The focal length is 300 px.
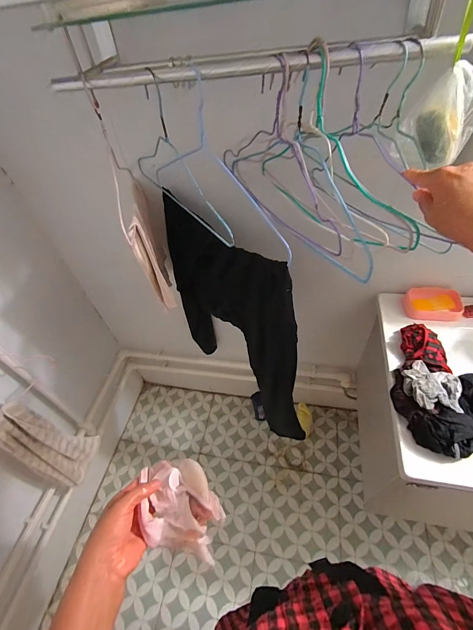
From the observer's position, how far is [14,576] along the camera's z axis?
89.0 cm

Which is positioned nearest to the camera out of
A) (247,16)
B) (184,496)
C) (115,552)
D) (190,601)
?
(115,552)

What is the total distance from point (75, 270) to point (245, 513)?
1.123 metres

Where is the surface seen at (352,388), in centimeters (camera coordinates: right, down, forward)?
(44.5, 28.3, 116.7)

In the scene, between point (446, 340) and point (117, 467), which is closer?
point (446, 340)

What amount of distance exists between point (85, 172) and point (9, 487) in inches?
39.93

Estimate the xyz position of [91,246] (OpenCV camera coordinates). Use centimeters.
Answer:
(-53.8, -25.3, 112.4)

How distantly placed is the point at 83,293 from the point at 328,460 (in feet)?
3.934

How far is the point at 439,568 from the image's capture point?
1018 millimetres

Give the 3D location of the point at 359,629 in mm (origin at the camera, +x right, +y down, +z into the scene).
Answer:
(96, 246, 237)

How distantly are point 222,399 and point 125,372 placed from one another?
48.7 centimetres

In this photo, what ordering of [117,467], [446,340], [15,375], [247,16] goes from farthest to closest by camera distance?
1. [117,467]
2. [15,375]
3. [446,340]
4. [247,16]

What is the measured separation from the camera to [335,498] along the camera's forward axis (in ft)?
3.890

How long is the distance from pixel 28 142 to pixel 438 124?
1.014 m

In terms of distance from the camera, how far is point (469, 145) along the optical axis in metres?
0.462

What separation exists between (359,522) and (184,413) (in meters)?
0.845

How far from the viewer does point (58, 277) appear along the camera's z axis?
1.047 metres

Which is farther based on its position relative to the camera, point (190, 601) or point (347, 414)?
point (347, 414)

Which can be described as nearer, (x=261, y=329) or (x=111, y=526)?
(x=111, y=526)

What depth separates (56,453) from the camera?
88.6cm

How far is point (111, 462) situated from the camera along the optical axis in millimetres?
1330

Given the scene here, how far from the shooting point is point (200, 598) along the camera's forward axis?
103.5 cm

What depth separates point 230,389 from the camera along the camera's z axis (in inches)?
60.47
